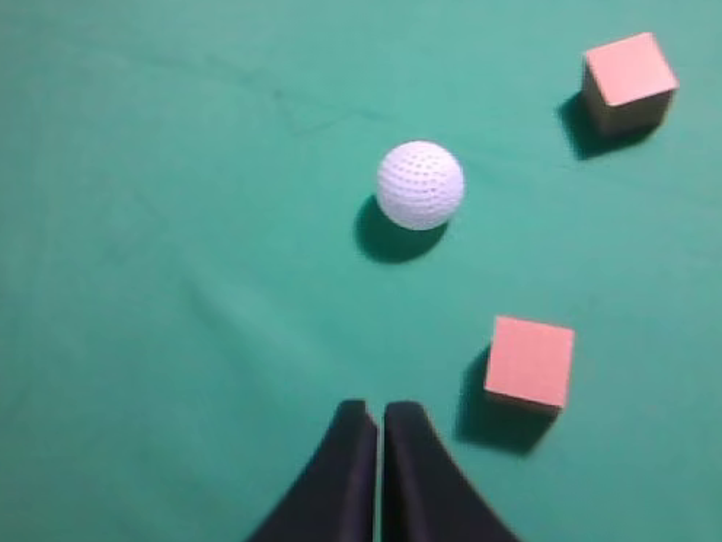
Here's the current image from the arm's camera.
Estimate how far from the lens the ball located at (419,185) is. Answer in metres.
0.307 metres.

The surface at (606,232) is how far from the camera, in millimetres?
327 millimetres.

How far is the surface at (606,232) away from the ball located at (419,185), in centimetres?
9.2 centimetres.

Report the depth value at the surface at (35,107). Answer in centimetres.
41.1 centimetres.

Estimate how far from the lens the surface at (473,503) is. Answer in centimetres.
8.5 centimetres.

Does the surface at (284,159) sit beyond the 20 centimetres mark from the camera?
Yes.

